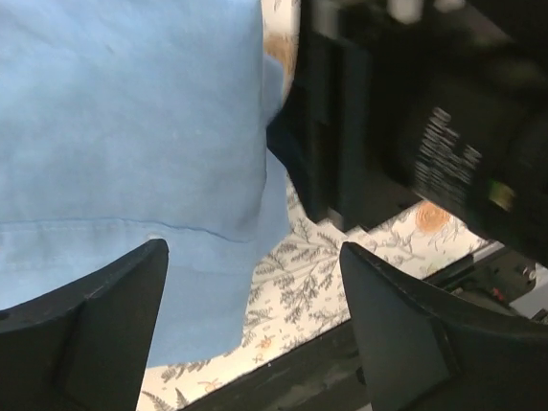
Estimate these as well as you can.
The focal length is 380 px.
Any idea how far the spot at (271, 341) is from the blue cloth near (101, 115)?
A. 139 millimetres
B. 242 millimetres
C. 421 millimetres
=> B
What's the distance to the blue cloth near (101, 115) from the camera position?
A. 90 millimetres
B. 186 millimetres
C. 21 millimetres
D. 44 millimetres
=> B
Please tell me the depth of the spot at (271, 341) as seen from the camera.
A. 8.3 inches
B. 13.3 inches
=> B
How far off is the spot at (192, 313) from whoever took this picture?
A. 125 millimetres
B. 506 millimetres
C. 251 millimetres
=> C
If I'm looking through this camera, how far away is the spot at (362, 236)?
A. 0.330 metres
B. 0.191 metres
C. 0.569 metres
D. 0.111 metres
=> A
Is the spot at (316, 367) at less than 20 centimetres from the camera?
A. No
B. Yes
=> A
